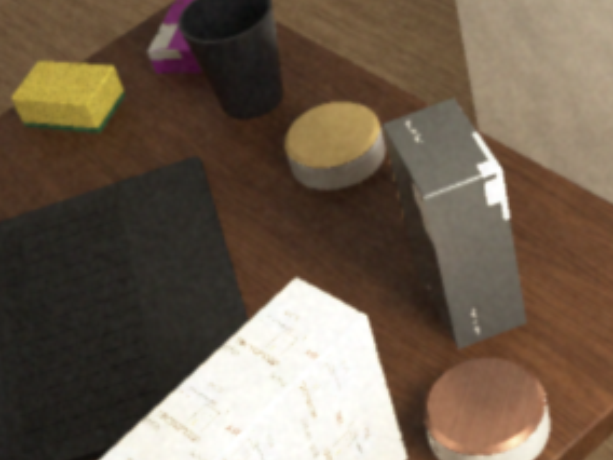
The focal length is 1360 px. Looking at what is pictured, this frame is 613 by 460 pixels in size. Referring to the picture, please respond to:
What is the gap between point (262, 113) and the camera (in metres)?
1.28

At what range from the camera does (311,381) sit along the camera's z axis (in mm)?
842

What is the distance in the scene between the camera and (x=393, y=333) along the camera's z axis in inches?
41.31

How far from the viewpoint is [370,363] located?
88.2 centimetres

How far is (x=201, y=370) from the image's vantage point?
855 mm

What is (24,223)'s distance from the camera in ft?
4.02

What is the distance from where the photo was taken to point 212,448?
808 millimetres

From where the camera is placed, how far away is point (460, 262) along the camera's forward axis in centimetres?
96.5
